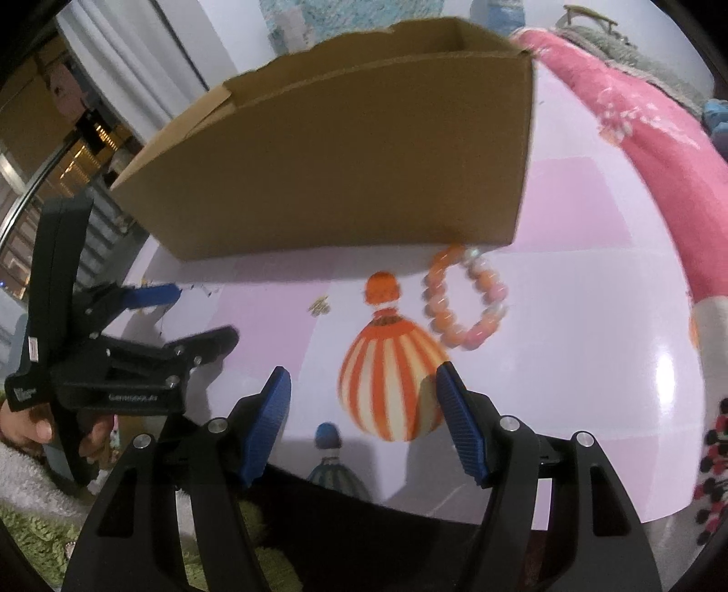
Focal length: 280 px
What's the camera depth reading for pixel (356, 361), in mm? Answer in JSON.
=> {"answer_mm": 145}
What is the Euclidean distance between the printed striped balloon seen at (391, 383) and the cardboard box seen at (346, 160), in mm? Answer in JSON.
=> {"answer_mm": 109}
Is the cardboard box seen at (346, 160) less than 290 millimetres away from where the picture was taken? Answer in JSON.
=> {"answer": true}
